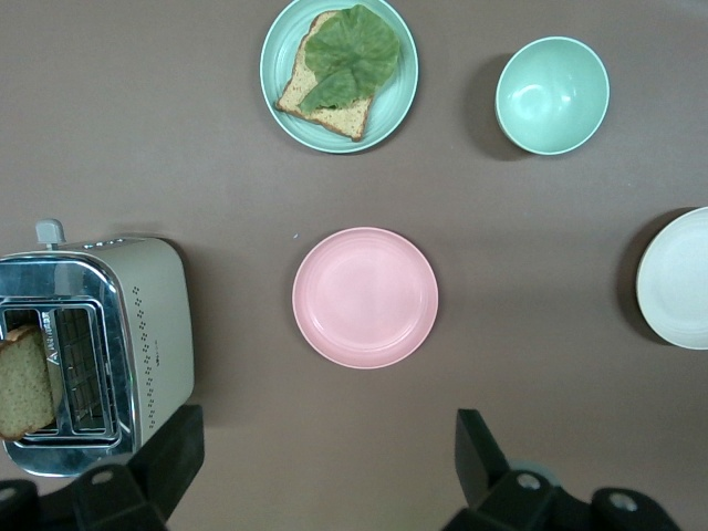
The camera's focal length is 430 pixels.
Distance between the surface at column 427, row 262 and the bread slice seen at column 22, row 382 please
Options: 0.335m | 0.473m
0.473m

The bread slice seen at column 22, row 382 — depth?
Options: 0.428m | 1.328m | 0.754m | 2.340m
0.428m

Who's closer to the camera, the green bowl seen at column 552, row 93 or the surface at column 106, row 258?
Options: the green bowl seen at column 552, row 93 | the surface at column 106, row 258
the surface at column 106, row 258

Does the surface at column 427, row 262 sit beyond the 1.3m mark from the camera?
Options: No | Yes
No

